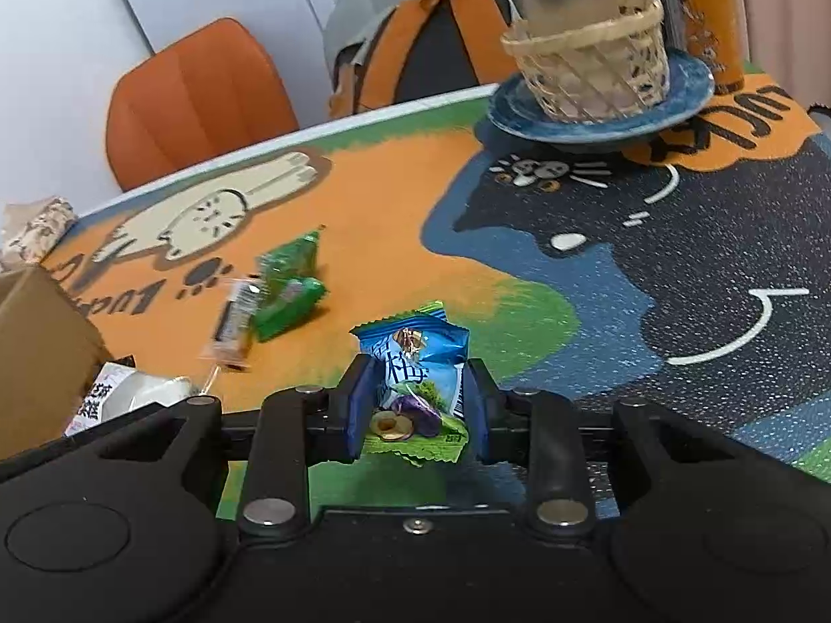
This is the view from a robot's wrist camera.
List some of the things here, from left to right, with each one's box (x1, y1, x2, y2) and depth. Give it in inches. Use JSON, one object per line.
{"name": "orange chair", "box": [106, 19, 298, 191], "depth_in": 41.6}
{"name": "green candy wrapper", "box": [251, 277, 326, 342], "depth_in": 10.5}
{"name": "green candy wrapper", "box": [257, 227, 322, 302], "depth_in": 10.9}
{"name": "blue plate", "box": [488, 50, 714, 152], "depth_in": 13.2}

